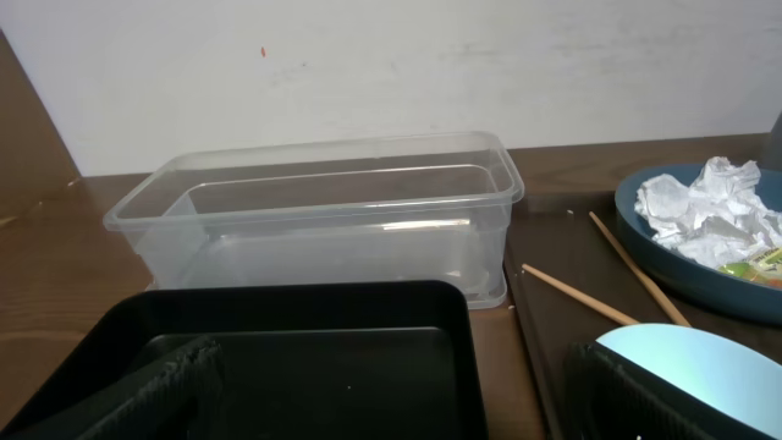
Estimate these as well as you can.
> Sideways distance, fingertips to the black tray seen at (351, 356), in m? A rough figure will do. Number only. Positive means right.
-0.03
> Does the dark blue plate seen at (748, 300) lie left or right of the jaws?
right
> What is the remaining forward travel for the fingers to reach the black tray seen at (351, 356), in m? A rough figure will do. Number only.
0.15
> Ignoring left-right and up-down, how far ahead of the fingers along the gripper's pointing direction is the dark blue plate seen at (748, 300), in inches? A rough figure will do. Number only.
6
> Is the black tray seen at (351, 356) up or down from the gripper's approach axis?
down
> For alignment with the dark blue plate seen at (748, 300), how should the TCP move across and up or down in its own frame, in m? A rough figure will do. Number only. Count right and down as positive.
[0.25, 0.10]
